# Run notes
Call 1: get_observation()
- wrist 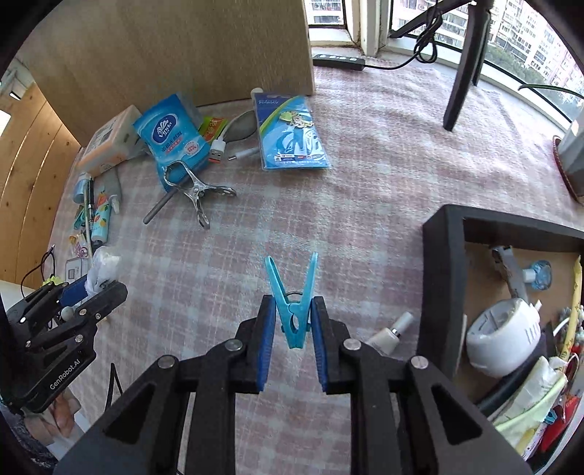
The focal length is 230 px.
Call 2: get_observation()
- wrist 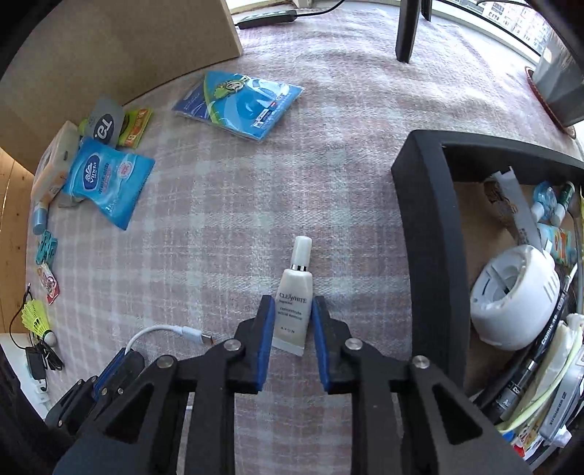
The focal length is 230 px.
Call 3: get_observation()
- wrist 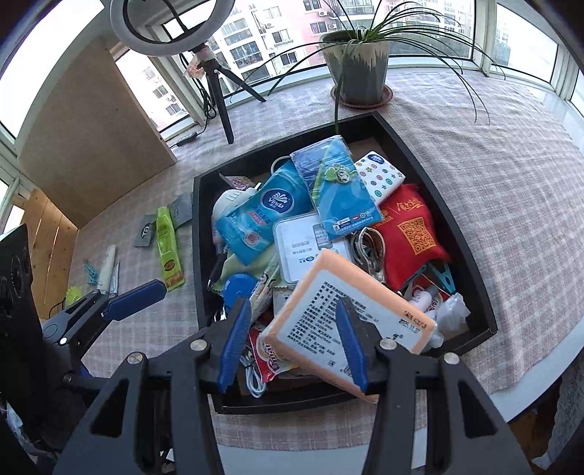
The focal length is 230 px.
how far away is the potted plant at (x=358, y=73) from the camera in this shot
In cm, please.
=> 29.5 centimeters.
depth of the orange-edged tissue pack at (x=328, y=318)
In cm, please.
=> 14.8 centimeters.
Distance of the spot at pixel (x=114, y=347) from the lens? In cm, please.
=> 31.7 centimeters.
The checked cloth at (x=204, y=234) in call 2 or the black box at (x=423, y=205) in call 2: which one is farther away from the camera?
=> The checked cloth.
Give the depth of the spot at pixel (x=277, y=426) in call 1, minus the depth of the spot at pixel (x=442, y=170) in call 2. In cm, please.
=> 8.0 centimeters.
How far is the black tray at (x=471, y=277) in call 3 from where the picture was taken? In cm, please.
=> 17.9 centimeters.
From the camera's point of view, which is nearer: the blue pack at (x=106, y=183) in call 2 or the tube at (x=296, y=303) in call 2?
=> The tube.
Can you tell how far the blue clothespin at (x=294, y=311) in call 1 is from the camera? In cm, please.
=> 11.3 centimeters.
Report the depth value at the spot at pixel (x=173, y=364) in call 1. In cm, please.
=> 6.3 centimeters.
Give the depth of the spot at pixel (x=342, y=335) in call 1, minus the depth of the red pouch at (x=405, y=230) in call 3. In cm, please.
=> -11.3 centimeters.
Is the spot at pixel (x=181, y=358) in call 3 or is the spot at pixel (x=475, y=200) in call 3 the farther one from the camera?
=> The spot at pixel (x=475, y=200) in call 3.
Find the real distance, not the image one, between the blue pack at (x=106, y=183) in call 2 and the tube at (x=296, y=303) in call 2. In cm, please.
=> 19.0 centimeters.
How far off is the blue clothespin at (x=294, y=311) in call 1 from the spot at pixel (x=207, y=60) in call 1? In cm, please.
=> 28.3 centimeters.
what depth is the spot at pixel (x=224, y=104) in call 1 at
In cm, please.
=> 24.9 centimeters.
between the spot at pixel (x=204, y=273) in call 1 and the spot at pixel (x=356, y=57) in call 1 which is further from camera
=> The spot at pixel (x=356, y=57) in call 1.
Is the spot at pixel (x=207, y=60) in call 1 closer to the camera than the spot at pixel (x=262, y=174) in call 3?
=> Yes.
